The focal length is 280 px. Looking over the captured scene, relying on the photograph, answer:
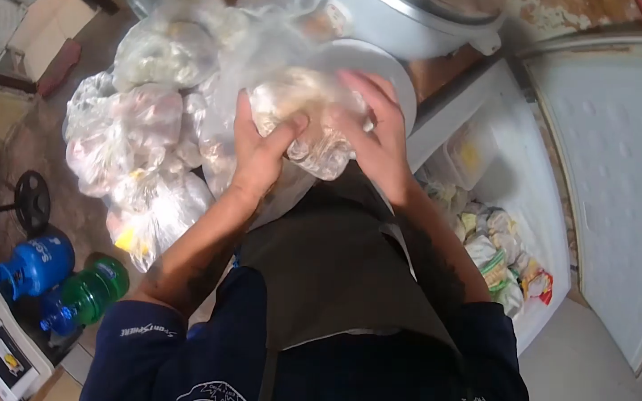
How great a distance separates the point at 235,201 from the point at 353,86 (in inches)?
7.94

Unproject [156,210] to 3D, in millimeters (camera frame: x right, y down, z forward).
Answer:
(-321, 18, 475)

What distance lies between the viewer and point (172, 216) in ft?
1.594

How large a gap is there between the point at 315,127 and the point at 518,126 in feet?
2.740

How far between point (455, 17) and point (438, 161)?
503 millimetres

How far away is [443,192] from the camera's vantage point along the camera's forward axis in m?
1.104

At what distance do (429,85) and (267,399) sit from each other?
76.9 centimetres

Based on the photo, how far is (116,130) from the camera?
13.93 inches

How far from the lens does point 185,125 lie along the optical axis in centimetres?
50.7

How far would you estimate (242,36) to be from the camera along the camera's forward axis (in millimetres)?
465

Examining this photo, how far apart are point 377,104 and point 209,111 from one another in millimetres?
348

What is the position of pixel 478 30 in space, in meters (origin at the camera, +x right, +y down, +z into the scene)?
(0.332, -0.350, 0.422)

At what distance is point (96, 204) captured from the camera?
122.6 cm

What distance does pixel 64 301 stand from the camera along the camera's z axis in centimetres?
87.7

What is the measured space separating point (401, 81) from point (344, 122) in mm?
340

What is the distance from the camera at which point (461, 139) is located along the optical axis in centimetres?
80.0

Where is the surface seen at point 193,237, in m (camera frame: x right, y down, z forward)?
(-0.160, 0.047, 0.319)

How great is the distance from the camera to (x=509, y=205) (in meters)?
1.066
